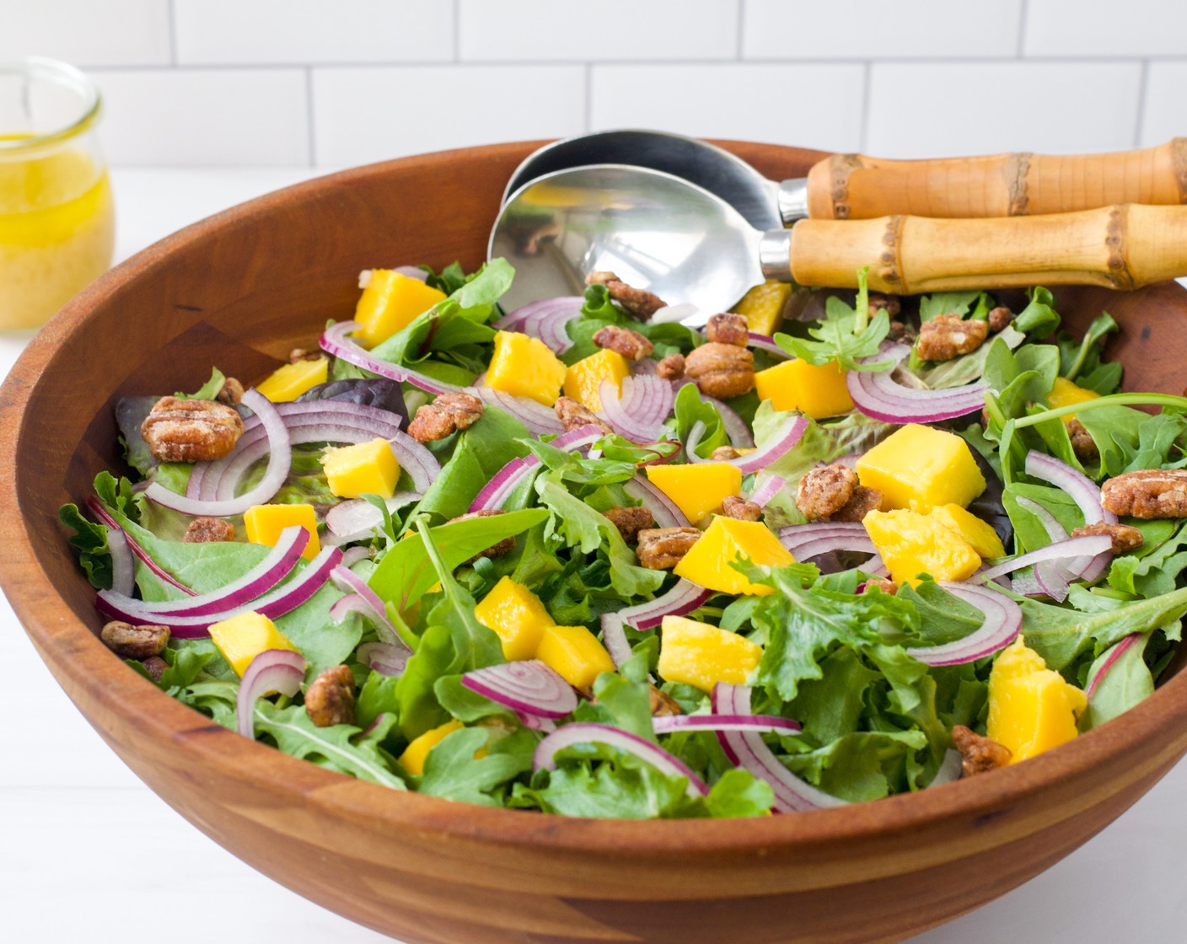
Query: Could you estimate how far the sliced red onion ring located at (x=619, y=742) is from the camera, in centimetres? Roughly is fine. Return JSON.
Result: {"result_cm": 47}
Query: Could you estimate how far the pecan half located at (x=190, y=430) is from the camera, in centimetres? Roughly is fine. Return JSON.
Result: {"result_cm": 59}
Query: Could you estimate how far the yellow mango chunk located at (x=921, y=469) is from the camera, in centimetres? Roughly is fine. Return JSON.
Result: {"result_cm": 58}
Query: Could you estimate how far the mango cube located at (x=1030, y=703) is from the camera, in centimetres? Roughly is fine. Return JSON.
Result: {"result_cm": 50}
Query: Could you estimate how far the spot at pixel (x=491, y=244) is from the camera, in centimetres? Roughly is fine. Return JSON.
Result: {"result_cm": 71}
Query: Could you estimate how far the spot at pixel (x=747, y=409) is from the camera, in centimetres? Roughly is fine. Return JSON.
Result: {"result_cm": 65}
